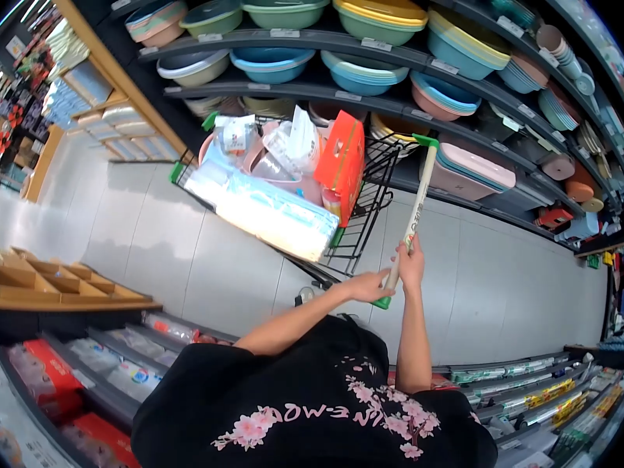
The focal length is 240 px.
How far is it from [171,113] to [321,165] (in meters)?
1.103

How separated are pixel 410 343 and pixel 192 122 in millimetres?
1529

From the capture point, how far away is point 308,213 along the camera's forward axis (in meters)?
0.603

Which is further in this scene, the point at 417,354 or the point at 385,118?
the point at 385,118

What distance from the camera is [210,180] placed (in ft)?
2.253

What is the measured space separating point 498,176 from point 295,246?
1.255 metres

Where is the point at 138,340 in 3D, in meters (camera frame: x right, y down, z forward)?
(-0.838, 0.515, 0.862)

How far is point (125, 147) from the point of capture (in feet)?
4.466

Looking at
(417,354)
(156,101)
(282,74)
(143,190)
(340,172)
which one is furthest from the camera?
(143,190)

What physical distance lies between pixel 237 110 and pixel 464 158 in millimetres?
1284

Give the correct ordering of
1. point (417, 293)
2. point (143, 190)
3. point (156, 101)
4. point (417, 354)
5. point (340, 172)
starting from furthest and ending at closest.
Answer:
1. point (143, 190)
2. point (156, 101)
3. point (340, 172)
4. point (417, 293)
5. point (417, 354)

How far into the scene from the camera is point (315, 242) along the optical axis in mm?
600

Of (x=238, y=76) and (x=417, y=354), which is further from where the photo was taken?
(x=238, y=76)

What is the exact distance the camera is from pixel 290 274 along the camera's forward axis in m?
1.417

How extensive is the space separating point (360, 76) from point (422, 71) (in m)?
0.243

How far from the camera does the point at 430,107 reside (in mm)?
851

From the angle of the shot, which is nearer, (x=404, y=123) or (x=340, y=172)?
(x=340, y=172)

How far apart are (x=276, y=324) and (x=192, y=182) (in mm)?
554

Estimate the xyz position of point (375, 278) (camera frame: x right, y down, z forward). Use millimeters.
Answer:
(142, 99, 522)

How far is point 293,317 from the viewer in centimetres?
43.7

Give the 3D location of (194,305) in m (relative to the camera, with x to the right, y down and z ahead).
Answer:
(-0.735, 0.449, 1.334)

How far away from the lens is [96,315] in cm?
84.1

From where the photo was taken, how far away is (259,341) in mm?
386
